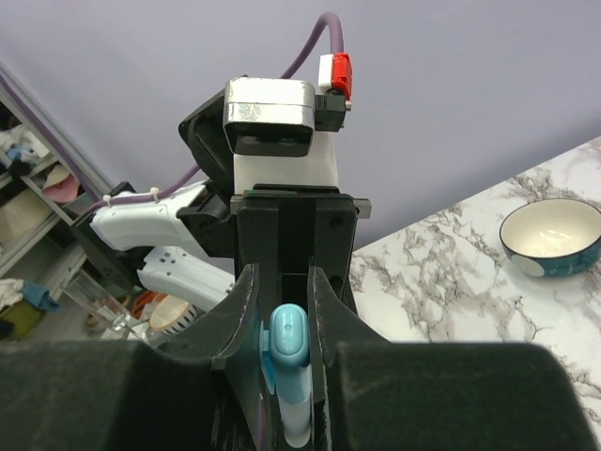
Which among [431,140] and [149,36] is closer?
[149,36]

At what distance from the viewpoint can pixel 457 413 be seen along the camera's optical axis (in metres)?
0.030

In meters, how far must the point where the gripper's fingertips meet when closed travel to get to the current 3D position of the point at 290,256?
0.061

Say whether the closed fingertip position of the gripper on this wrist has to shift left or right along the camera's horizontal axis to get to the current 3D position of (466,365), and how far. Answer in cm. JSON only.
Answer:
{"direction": "right", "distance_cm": 2.1}

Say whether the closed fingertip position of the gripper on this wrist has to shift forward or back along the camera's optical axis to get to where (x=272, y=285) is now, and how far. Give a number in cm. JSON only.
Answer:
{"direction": "forward", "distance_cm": 4.5}

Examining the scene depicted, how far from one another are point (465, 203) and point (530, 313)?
265mm

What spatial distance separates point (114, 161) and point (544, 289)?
69.5cm

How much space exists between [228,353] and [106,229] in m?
0.428

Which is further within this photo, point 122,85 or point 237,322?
point 122,85

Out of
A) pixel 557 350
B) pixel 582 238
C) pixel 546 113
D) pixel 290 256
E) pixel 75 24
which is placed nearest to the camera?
pixel 290 256

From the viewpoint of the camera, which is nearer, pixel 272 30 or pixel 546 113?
pixel 272 30

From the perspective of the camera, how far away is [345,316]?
0.093 metres

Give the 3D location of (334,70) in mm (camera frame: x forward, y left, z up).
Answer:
(179, -15, 76)

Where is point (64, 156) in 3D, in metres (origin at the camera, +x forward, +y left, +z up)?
(0.610, 0.399, 0.119)

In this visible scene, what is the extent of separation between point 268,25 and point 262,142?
440 millimetres

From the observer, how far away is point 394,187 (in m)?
0.705

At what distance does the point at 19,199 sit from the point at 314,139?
260.5 cm

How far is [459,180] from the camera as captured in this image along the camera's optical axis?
70.4 centimetres

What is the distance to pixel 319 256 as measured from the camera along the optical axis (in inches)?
7.64

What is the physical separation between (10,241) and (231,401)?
266.7cm

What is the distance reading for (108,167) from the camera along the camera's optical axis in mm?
648

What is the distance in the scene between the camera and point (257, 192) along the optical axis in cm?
20.1

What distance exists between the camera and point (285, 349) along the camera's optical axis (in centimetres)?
11.4

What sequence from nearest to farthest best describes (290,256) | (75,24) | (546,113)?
1. (290,256)
2. (75,24)
3. (546,113)

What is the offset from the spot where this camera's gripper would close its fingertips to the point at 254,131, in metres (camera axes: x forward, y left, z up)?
(0.023, 0.017, 0.065)

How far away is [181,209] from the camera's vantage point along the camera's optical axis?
1.150 feet

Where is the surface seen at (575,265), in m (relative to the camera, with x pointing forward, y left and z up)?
(0.432, -0.323, -0.045)
